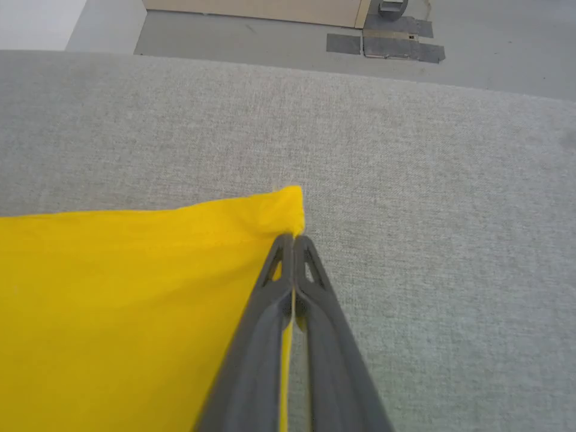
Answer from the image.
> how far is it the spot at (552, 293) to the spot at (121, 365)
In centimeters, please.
18.1 centimeters
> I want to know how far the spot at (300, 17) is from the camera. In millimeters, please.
588 millimeters
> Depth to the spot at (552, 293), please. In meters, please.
0.127 meters
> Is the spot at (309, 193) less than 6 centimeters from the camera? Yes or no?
No
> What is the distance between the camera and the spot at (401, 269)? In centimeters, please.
12.8 centimeters
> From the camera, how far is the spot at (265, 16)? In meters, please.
0.591 meters
